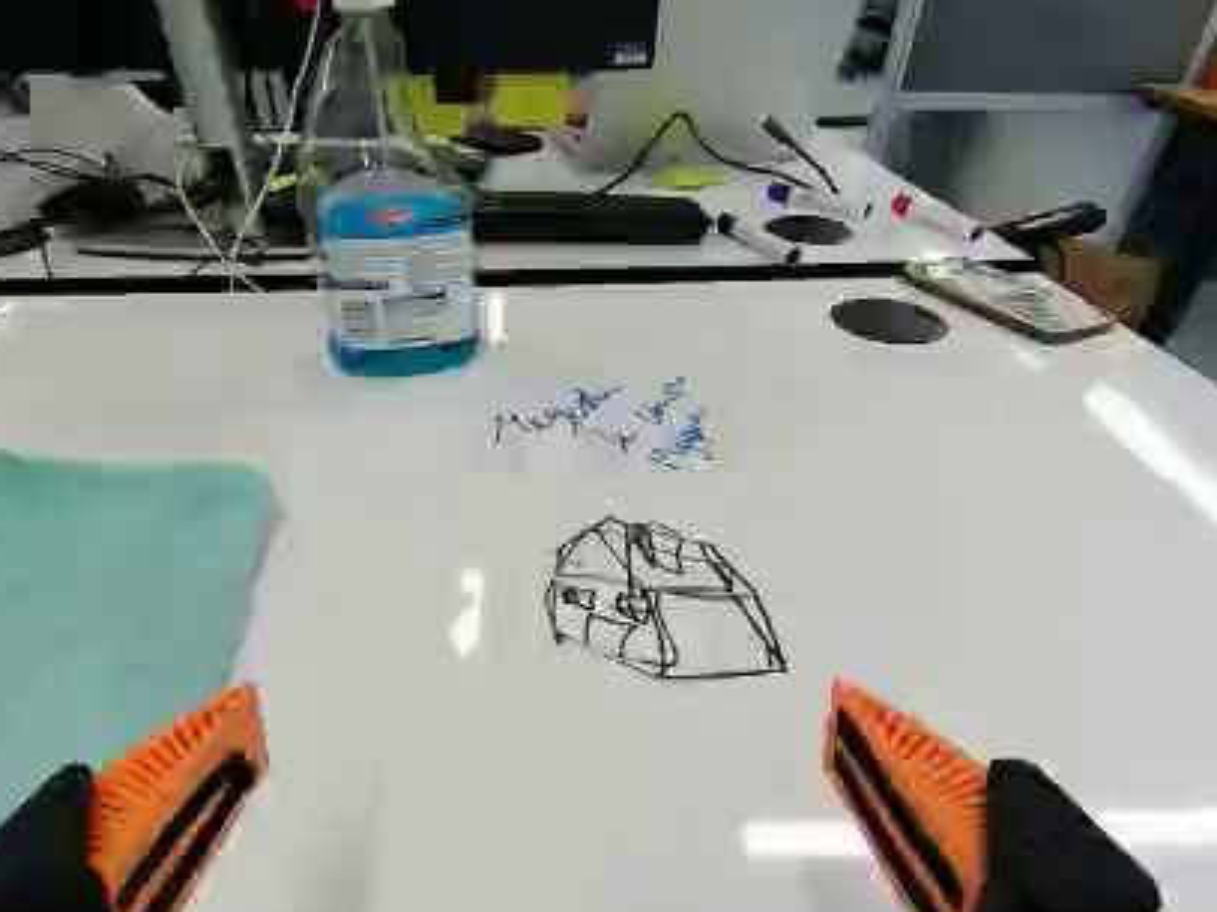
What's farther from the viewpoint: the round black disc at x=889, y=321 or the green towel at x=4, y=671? The round black disc
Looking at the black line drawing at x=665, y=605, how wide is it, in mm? Roughly 113 millimeters
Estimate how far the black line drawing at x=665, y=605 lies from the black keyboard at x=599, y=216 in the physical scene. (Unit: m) Roughly 0.512 meters
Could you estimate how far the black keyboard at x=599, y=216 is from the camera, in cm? Roughly 70.8 centimeters
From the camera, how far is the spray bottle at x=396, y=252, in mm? Roughly 461 millimeters
